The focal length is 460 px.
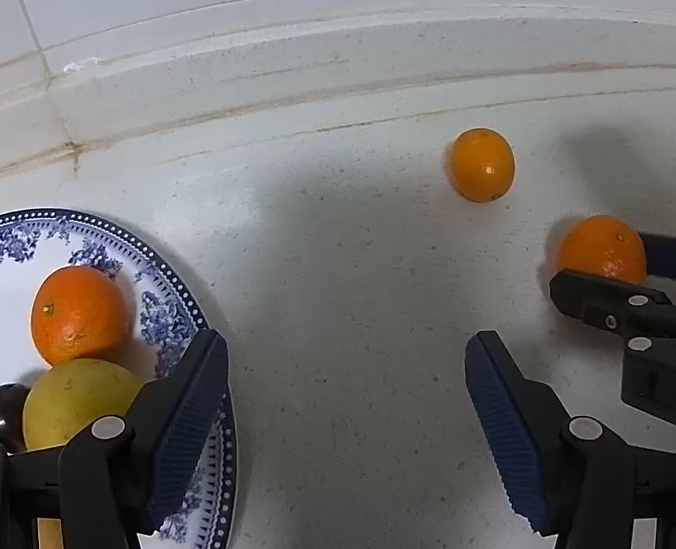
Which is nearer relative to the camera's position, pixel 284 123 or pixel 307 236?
pixel 307 236

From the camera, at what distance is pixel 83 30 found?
189mm

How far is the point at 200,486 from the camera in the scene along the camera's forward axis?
5.34 inches

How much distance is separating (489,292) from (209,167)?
148 millimetres

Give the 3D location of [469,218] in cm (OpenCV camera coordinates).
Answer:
(6.1, -2.5, 20.8)

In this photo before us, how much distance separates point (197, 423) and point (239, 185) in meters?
0.145

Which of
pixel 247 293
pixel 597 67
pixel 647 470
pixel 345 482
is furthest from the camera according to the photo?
pixel 597 67

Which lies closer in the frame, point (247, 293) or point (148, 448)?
point (148, 448)

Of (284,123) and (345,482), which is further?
(284,123)

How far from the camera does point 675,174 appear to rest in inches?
8.89

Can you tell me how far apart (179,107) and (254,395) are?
0.163 m

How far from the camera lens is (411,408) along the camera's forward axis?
16.2 cm

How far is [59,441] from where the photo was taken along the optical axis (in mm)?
108

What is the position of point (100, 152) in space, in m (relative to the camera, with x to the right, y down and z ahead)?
(-0.137, -0.067, 0.233)

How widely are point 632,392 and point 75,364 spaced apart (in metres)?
0.161

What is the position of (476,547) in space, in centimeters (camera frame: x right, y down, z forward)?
(4.6, 9.6, 13.4)

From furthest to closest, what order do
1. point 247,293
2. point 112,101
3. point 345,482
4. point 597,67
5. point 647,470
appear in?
point 597,67
point 112,101
point 247,293
point 345,482
point 647,470

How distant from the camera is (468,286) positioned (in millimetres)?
189

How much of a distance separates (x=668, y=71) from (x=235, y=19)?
0.343m

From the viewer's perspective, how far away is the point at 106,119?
0.739 feet

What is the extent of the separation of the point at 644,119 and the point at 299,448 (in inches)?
11.55

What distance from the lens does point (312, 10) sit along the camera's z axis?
21.7cm

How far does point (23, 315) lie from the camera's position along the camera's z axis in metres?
0.174
